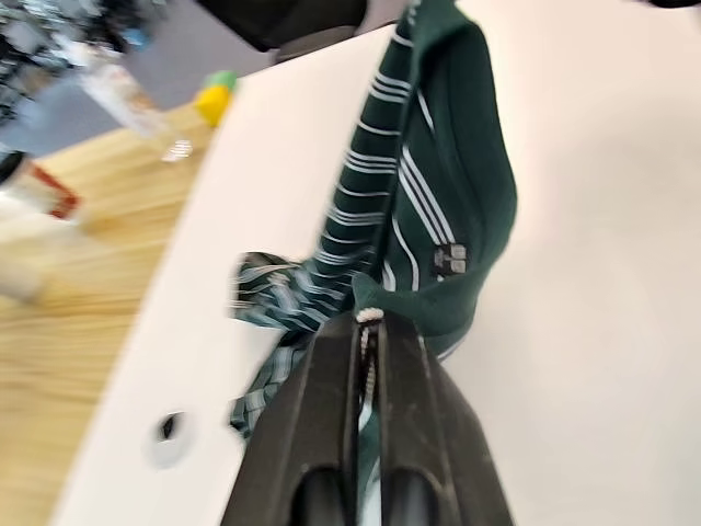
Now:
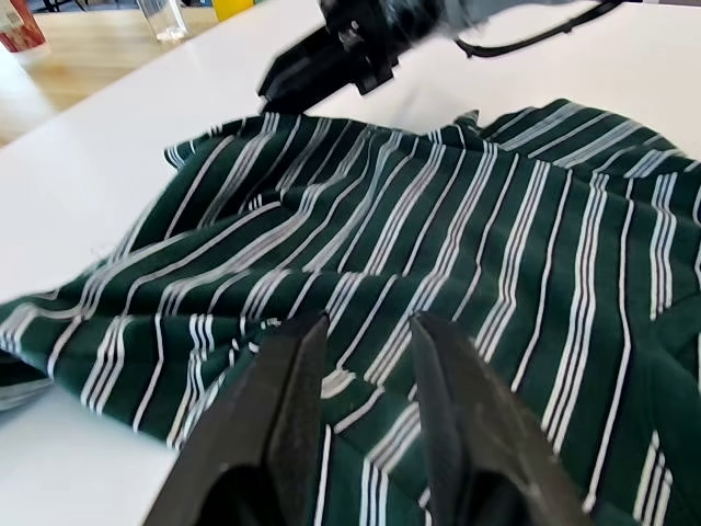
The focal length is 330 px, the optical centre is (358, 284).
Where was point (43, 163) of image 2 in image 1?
[171, 322]
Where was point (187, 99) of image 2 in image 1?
[233, 228]
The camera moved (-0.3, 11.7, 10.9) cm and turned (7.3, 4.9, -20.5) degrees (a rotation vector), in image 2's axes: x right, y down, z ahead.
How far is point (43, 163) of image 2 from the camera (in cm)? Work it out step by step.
Same point in image 1: (171, 322)
Lens distortion: small
With the camera's turn undone = (171, 322) rotated by (-7.3, -4.9, 20.5) degrees = (121, 289)
Parallax in y = 289 - 163 = 126 px
Pixels from centre = 289 - 284 = 5 px
Depth = (focal length · move down - pixels from centre · move ahead) / parallax = (330 · 11.7 - 5 · 10.9) / 126 = (3861 - 54.5) / 126 = 3806.5 / 126 = 30.2 cm
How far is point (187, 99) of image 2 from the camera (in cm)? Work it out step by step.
Same point in image 1: (233, 228)
Lens distortion: small
With the camera's turn undone = (233, 228) rotated by (-7.3, -4.9, 20.5) degrees = (224, 223)
Parallax in y = 223 - 99 = 124 px
Pixels from centre = 223 - 284 = -61 px
Depth = (focal length · move down - pixels from centre · move ahead) / parallax = (330 · 11.7 - (-61) · 10.9) / 124 = (3861 - (-664.9)) / 124 = 4525.9 / 124 = 36.5 cm
